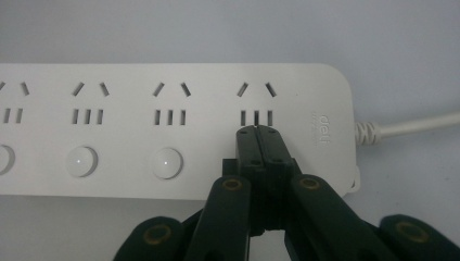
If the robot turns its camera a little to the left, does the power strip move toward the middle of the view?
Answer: Yes.
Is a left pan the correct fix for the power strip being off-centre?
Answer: Yes.
